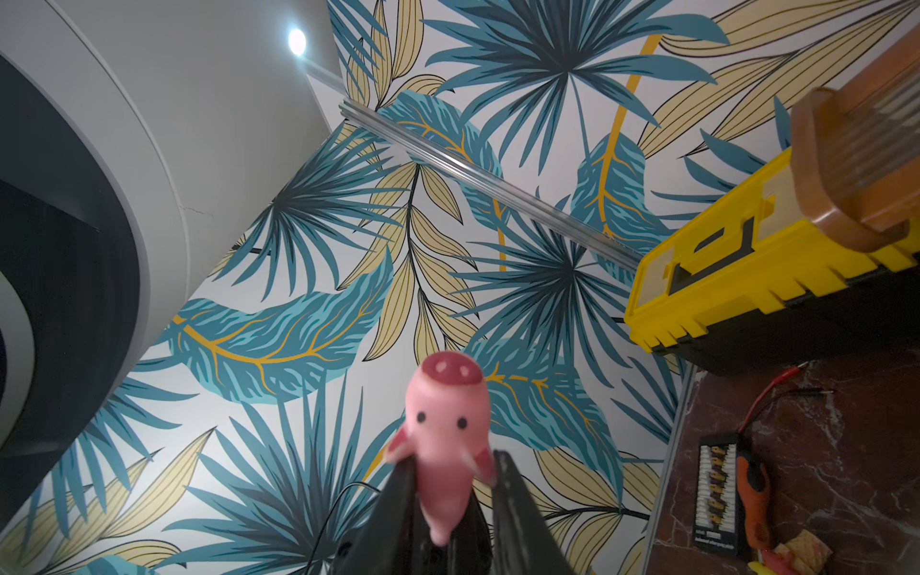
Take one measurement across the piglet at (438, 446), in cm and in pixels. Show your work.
Physical size: about 5.4 cm
Edges: (432, 354), (445, 545)
Size in pixels = sqrt((445 - 432)^2 + (545 - 354)^2) = 191 px
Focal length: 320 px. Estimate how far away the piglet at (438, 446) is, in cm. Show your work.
Depth = focal length * physical size / size in pixels = 320 * 5.4 / 191 = 9.0 cm
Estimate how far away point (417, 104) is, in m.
0.72
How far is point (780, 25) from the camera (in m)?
0.36
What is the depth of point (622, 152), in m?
0.57
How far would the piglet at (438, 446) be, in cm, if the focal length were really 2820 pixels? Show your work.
Depth = focal length * physical size / size in pixels = 2820 * 5.4 / 191 = 79.7 cm
